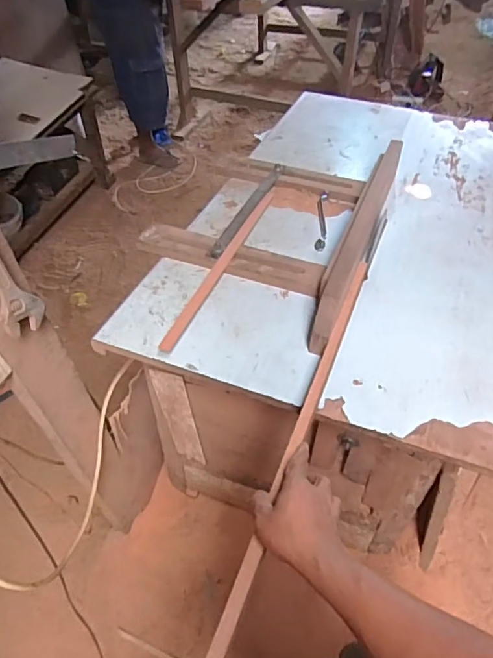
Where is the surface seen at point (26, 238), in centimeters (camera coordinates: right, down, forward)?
(-95.4, -39.3, 207.2)

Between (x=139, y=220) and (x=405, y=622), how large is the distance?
2.190 metres

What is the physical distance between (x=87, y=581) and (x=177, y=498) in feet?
1.049

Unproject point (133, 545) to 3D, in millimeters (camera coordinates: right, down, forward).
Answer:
(-313, 602, 1328)

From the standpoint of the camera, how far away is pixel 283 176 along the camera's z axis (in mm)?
1140

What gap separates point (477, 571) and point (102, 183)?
6.976 feet

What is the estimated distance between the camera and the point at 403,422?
0.695 m

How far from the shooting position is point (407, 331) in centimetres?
82.8

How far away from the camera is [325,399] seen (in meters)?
0.735

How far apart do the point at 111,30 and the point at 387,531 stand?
2.045 metres

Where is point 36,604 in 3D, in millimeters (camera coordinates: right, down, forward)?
(-570, 748, 1295)

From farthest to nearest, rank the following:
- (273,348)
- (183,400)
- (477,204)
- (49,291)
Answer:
(49,291) > (477,204) > (183,400) > (273,348)

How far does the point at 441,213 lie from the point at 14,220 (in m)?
1.670

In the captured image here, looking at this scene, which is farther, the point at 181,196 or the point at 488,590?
the point at 181,196

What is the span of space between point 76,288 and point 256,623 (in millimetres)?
1482

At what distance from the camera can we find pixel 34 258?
209.0 centimetres

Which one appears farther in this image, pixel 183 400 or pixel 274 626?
pixel 274 626

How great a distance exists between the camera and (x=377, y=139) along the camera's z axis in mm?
1324

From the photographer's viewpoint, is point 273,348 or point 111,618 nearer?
point 273,348

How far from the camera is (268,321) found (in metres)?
0.848

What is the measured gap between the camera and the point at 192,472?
4.166 feet

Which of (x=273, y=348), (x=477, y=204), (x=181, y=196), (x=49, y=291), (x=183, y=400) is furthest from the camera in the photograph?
(x=181, y=196)

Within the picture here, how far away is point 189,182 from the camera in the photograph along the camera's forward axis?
2461mm
